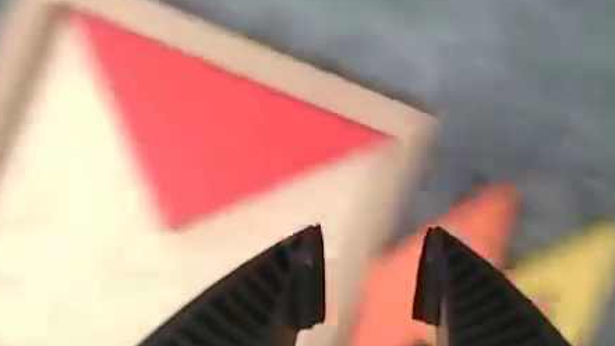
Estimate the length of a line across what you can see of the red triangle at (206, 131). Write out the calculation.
True span ≈ 4.6 cm
Endpoints: (168, 225), (231, 72)
Apparent span = √((231 - 168)² + (225 - 72)²) = 165 px
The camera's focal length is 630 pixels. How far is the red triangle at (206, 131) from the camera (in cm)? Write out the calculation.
Depth = focal length · true span / apparent span = 630 · 4.6 / 165 = 17.6 cm
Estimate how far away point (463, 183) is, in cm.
19.4
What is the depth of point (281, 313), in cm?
10.4
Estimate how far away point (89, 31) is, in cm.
17.6
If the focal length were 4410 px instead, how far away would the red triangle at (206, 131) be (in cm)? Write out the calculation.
Depth = focal length · true span / apparent span = 4410 · 4.6 / 165 = 122.9 cm
